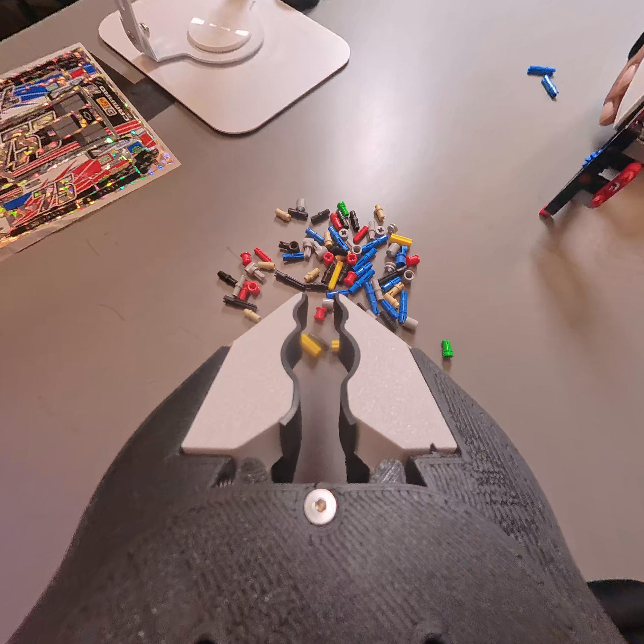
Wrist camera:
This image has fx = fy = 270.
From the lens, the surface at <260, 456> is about 3 inches away.
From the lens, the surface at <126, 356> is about 7 inches away.
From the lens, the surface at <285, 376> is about 3 inches away.
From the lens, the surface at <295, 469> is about 6 inches away.
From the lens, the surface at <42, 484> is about 6 inches away.
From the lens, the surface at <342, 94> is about 10 inches away.
